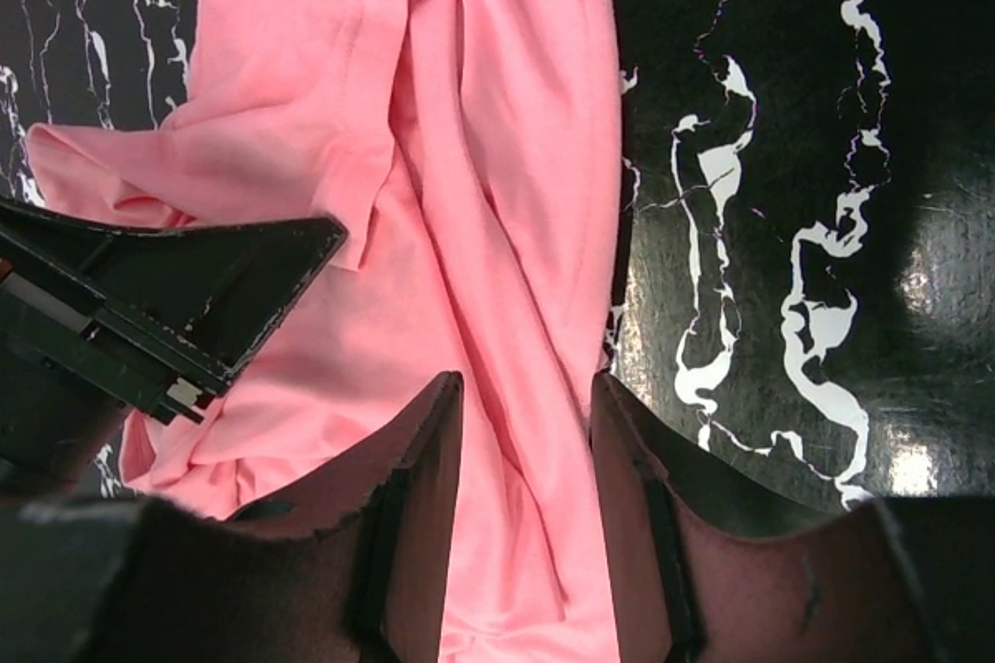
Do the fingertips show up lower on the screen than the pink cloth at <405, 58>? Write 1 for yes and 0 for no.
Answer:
1.
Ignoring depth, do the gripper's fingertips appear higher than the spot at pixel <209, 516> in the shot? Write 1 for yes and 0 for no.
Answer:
1.
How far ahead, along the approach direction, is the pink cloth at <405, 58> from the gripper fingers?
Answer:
15.7 cm or so.
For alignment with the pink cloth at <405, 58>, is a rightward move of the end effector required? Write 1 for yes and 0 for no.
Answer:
0
